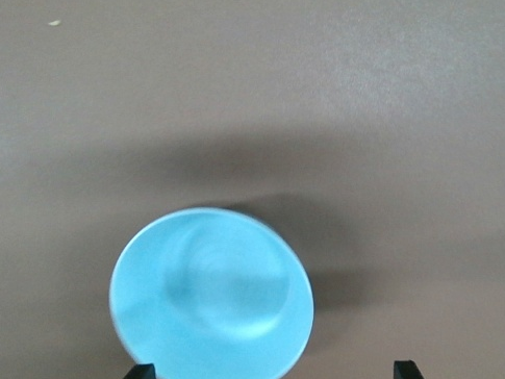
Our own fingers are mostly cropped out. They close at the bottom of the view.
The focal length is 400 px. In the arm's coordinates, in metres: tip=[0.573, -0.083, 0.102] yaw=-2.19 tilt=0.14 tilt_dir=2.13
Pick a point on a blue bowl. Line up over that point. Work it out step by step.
Blue bowl: pixel (212, 303)
Going straight down, the gripper lands at: (292, 278)
Gap right in the image ≈ -0.058 m
Gap up in the image ≈ -0.025 m
Image right, in the arm's axes = (cos(yaw), sin(yaw)) = (cos(-2.19), sin(-2.19)) = (-0.580, -0.814)
Image up, in the arm's axes = (-sin(yaw), cos(yaw)) = (0.814, -0.580)
Move = gap right × image right + gap up × image up = -0.058 × (-0.580, -0.814) + (-0.025) × (0.814, -0.580) = (0.013, 0.062) m
Goal = tip + move = (0.573, -0.083) + (0.013, 0.062) = (0.586, -0.021) m
Distance to move = √(0.013² + 0.062²) = 0.063 m
Already lined up (within 0.02 m)? 0.063 ≥ 0.02, so no
